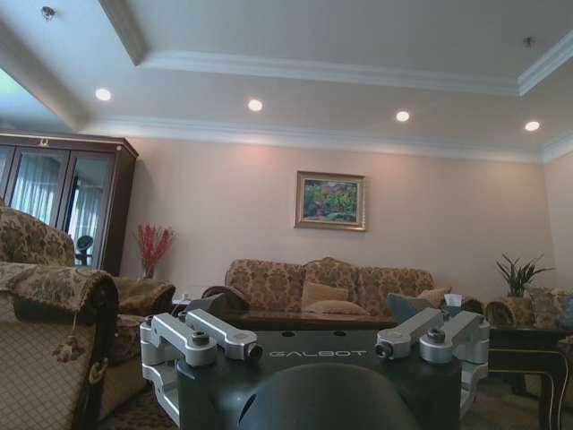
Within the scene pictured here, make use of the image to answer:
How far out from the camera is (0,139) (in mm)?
3378

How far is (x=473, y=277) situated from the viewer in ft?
12.524

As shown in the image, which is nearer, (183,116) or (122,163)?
(122,163)

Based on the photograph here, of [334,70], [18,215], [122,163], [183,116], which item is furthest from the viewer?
[183,116]

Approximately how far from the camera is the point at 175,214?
3.774 m

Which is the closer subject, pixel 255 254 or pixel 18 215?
pixel 18 215

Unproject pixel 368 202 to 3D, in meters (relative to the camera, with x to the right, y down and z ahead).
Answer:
(0.895, -0.193, 3.945)

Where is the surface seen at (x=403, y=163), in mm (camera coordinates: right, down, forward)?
(1333, -657, 4084)

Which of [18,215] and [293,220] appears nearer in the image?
[18,215]

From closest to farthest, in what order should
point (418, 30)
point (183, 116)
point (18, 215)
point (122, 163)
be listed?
point (18, 215) < point (418, 30) < point (122, 163) < point (183, 116)

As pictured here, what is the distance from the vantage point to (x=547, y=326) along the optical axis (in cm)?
229.1

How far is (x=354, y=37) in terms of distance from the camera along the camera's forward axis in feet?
9.076

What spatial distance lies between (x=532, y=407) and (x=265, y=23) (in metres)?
3.086

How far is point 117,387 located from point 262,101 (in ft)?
9.142

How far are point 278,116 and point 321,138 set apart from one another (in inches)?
22.95

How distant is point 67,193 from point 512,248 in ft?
15.378

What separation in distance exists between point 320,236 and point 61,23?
2889 mm

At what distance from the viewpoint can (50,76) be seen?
127.58 inches

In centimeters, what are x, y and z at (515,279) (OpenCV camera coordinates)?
(231.0, 59.8, 356.6)

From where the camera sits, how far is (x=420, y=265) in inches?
150.15

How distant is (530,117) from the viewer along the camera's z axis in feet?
11.777

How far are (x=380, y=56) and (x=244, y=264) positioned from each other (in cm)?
222.2

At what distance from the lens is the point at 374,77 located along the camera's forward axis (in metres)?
3.129
